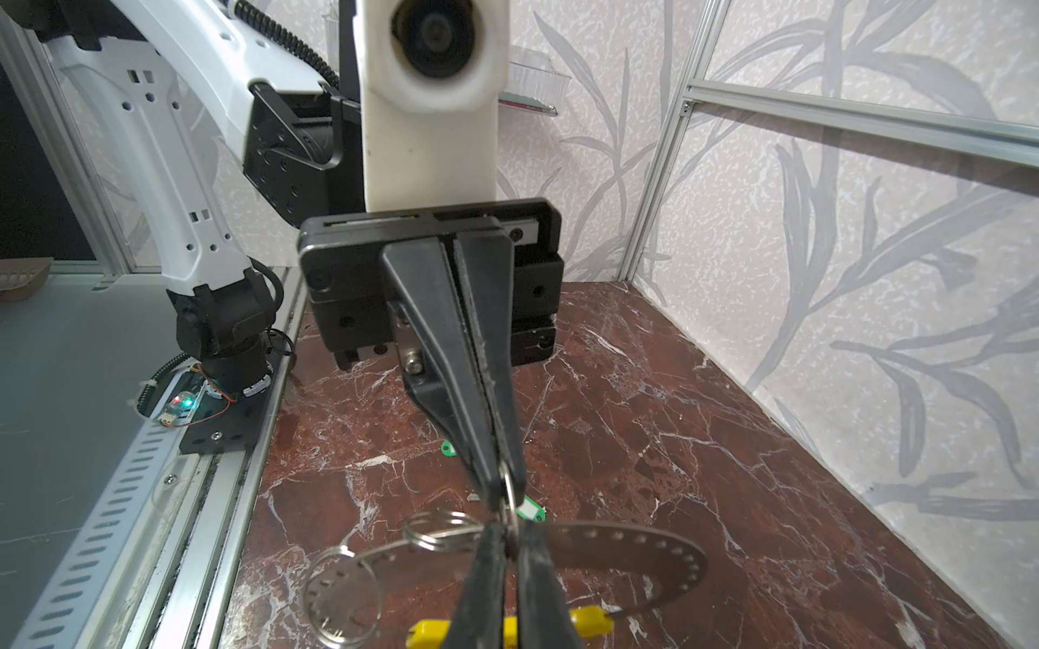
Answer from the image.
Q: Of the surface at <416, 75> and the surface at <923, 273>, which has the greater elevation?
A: It's the surface at <416, 75>.
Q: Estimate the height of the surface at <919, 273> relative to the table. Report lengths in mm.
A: Its height is 245 millimetres.
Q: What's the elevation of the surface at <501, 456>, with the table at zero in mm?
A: It's 293 millimetres up.
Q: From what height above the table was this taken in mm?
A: It's 372 millimetres up.
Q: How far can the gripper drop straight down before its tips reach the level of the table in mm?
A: The tips are 278 millimetres up.
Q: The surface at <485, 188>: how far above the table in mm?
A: Its height is 330 millimetres.
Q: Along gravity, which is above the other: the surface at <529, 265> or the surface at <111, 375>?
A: The surface at <529, 265> is higher.
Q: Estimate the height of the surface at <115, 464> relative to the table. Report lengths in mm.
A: It's 0 millimetres up.
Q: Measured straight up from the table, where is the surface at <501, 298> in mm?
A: It's 313 millimetres up.
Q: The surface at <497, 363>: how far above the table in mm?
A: It's 304 millimetres up.
